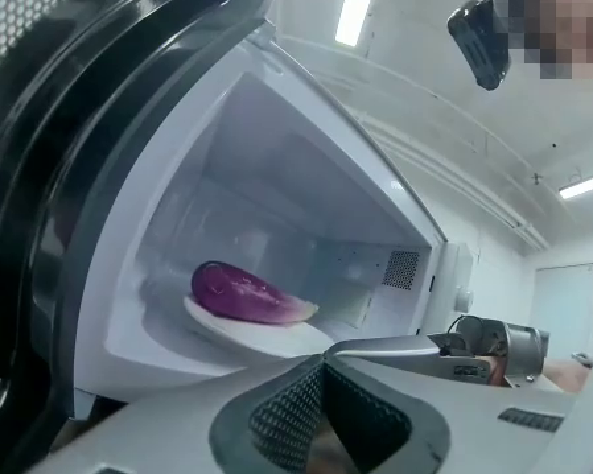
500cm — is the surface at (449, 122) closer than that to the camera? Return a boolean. true
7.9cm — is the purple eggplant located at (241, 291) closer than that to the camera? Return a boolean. false
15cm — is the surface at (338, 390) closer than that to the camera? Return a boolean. true
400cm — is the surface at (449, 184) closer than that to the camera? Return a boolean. true
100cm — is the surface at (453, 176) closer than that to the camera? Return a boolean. false
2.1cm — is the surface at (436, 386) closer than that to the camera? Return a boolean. false
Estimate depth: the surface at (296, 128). about 13.8cm
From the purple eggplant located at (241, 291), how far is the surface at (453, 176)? about 299.5cm
